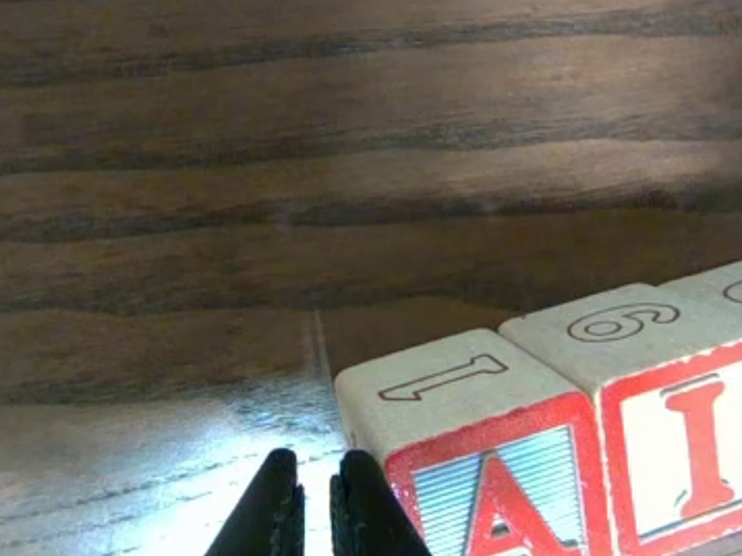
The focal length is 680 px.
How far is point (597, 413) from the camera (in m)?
0.090
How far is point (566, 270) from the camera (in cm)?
11.9
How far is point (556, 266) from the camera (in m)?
0.118
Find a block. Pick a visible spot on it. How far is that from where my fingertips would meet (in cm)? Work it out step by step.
Where the fingertips would meet: pixel (307, 490), depth ≈ 9.5 cm
Block: pixel (674, 362), depth ≈ 9.2 cm
Forward = object depth − fingertip depth = 9.2 − 9.5 = -0.3 cm
Right of the fingertips ≈ 5.0 cm
Down from the fingertips ≈ -1.9 cm
Total distance = √(forward² + right² + down²) = √((-0.3)² + 5.0² + (-1.9)²) = 5.4 cm
